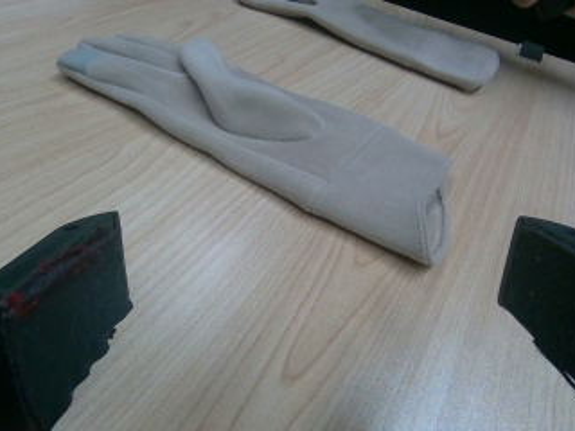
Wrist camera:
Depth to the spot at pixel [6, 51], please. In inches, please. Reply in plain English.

In camera coordinates, the spot at pixel [6, 51] has a depth of 9.7in.

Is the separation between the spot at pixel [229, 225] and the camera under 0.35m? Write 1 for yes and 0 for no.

1

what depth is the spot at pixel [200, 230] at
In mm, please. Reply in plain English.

The estimated depth of the spot at pixel [200, 230] from the camera is 165mm.

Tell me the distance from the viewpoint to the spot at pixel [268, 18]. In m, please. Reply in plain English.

The distance between the lens and the spot at pixel [268, 18] is 0.352m.

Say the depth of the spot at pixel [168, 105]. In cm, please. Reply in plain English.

Looking through the camera, the spot at pixel [168, 105] is about 21.7cm away.

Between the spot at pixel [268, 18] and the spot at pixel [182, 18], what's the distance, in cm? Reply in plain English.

The Euclidean distance from the spot at pixel [268, 18] to the spot at pixel [182, 18] measures 7.8cm.

